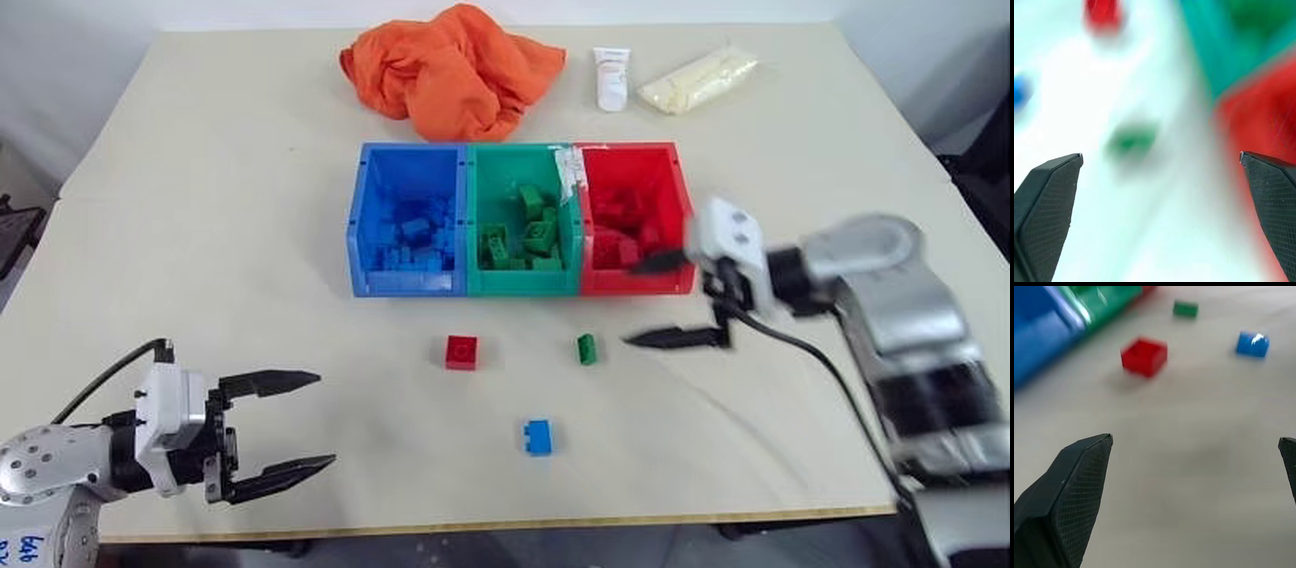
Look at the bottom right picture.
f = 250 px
Q1. Guess how far the spot at <1018, 389> is from the lens. Answer in m. Use a full sentence.
A1. The z-distance from the camera to the spot at <1018, 389> is 0.219 m.

Q2. The small blue studded brick at <1252, 344> is how far from the camera? Answer in m. Use a full sentence.
A2. In this image, the depth of the small blue studded brick at <1252, 344> is roughly 0.239 m.

Q3. What's the camera depth reading for the spot at <1179, 298>? Answer in m. Use a full sentence.
A3. The spot at <1179, 298> lies at roughly 0.353 m from the camera.

Q4. Under 0.49 m from the camera, the spot at <1178, 376>? Answer yes or no.
A4. yes

